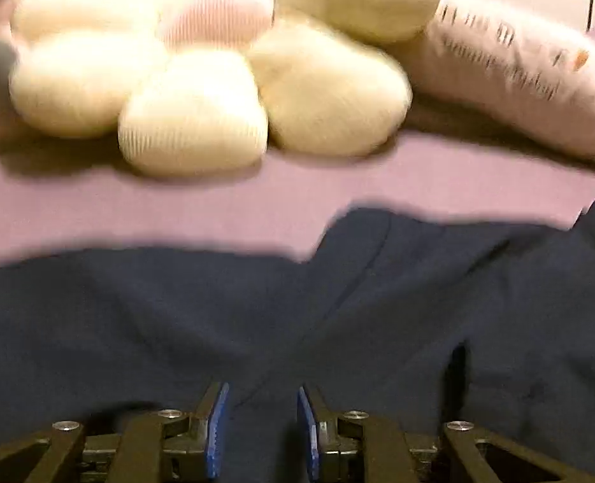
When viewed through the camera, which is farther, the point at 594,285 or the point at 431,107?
the point at 431,107

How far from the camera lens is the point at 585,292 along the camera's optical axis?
21.3 centimetres

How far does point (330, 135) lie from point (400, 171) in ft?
0.240

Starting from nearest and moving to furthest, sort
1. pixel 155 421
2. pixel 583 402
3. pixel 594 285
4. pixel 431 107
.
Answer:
pixel 155 421 < pixel 583 402 < pixel 594 285 < pixel 431 107

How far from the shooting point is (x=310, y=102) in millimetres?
443

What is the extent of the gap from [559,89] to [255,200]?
0.356 metres

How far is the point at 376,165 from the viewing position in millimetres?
444

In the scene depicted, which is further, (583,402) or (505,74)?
(505,74)

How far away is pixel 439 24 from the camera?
1.528 feet

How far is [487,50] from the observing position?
1.505ft

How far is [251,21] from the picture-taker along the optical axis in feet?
1.630

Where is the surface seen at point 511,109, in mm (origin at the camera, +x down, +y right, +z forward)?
(-153, 243, 486)

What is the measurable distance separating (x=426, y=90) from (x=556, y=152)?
0.178m

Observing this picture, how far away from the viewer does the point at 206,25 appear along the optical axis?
498 millimetres

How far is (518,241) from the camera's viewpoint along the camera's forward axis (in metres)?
0.249

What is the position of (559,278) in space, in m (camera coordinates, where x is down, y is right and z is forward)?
(0.017, 0.137, 0.219)

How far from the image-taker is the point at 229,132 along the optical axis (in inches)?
15.77

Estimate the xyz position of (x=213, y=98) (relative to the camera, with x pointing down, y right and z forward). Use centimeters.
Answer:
(-12.8, -7.3, 40.5)

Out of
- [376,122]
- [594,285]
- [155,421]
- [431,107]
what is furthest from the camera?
[431,107]

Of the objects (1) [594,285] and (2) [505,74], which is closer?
(1) [594,285]

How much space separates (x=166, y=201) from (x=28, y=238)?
11.2 centimetres

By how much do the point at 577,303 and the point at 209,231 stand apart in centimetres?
23.4

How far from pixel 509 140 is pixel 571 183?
114mm
